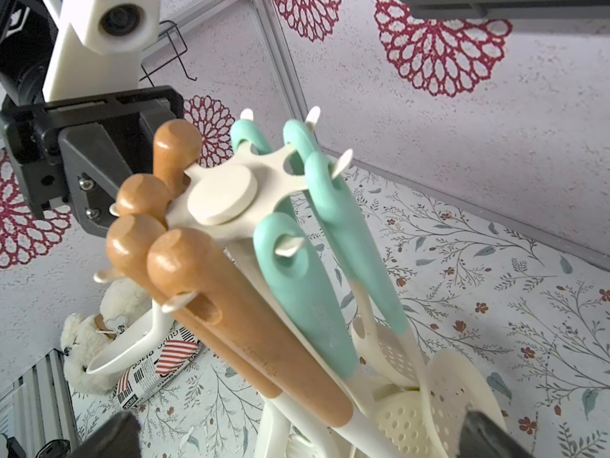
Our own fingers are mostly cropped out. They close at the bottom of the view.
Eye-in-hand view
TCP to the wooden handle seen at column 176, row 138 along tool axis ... 8.8cm.
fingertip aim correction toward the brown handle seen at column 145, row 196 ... 6.2cm left, then 3.9cm up.
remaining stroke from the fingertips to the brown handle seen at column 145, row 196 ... 6.6cm.
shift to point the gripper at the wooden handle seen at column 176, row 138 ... 5.4cm left, then 5.5cm up.
